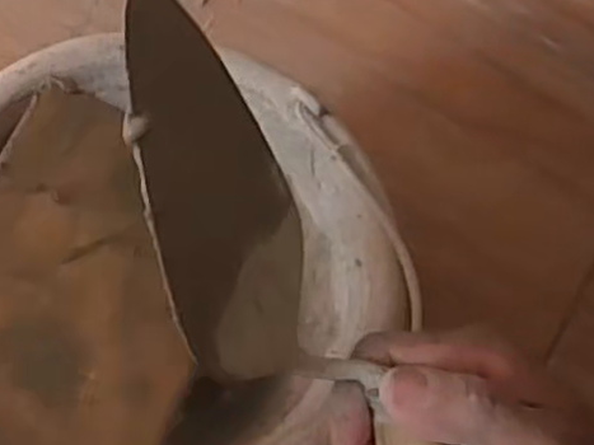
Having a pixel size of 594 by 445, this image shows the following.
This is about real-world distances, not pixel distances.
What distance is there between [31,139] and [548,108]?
44.1 centimetres

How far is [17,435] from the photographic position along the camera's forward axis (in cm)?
22.2

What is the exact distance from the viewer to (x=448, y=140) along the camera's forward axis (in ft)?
2.093

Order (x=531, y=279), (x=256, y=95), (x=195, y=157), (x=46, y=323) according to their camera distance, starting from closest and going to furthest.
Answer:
(x=46, y=323) < (x=195, y=157) < (x=256, y=95) < (x=531, y=279)

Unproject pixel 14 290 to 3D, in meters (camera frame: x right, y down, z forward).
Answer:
(-0.086, 0.020, 0.246)

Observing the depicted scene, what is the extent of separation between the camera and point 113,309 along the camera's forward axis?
0.850 ft

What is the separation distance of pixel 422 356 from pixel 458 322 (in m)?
0.317

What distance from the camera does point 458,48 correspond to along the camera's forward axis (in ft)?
2.073

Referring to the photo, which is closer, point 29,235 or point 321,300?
point 29,235

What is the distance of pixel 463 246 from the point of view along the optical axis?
626 millimetres

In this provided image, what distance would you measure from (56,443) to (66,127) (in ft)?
0.375

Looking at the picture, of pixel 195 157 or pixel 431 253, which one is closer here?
pixel 195 157

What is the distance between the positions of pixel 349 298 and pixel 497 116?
245 millimetres

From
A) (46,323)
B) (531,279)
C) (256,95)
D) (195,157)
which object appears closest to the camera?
(46,323)

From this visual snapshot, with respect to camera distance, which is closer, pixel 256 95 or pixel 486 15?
pixel 256 95

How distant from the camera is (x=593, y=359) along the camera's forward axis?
0.601 m

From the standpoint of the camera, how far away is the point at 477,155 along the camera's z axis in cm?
63.7

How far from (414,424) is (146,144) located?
0.124 metres

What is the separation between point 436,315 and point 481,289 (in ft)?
0.117

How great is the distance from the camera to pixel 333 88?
620mm

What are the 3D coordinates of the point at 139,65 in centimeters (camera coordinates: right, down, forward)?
(-4.7, -4.6, 24.8)

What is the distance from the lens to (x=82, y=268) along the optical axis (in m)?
0.261

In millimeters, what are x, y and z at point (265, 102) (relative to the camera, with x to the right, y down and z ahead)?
(-18, -62, 446)
